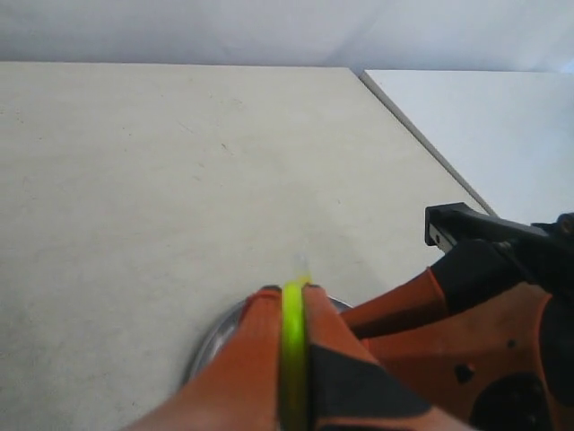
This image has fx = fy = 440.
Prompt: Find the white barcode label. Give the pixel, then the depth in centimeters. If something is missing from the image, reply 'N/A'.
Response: N/A

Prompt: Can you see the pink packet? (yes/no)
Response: no

Prompt: What depth does the camera see the beige table near x=161, y=180 at? Report lengths in centimeters. Digits only. If something is missing from the image, reply 'N/A'.
Response: 53.2

Prompt: Depth to the point at x=82, y=119, please. Report lengths in centimeters. Digits only.
Response: 54.1

Prompt: Estimate the camera's range to the point at x=329, y=330. Report lengths in centimeters. Digits only.
Response: 8.9

